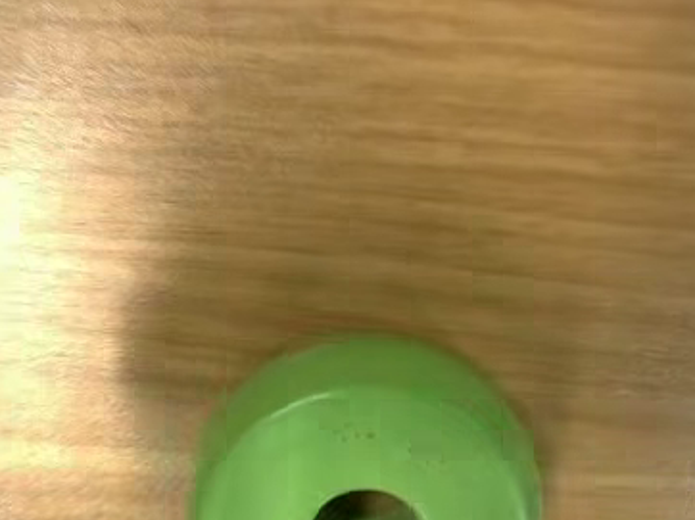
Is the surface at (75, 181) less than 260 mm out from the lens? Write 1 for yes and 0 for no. 1
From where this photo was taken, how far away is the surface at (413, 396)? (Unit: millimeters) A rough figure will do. ~102 mm
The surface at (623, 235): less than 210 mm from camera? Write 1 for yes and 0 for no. 1
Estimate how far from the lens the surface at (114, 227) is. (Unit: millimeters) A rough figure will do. ~116 mm
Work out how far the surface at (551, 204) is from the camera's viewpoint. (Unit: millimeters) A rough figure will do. ~115 mm
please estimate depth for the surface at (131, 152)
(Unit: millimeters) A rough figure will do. ~112 mm
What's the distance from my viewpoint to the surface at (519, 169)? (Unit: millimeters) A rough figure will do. ~113 mm
